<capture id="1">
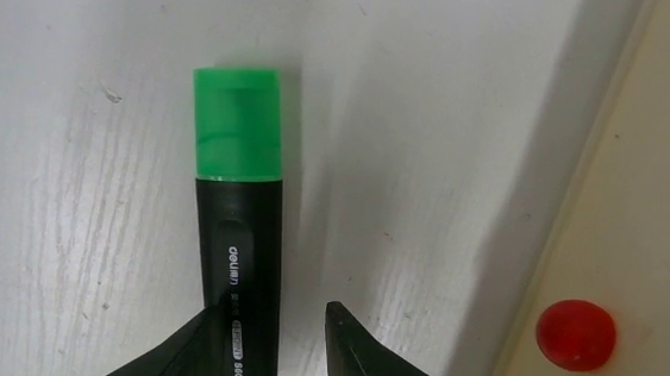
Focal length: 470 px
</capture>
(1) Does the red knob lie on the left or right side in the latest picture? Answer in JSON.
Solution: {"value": "right"}
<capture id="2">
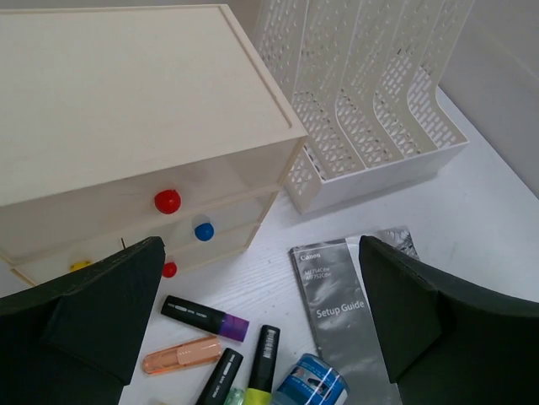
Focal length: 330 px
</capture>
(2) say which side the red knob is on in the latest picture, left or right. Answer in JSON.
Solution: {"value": "left"}
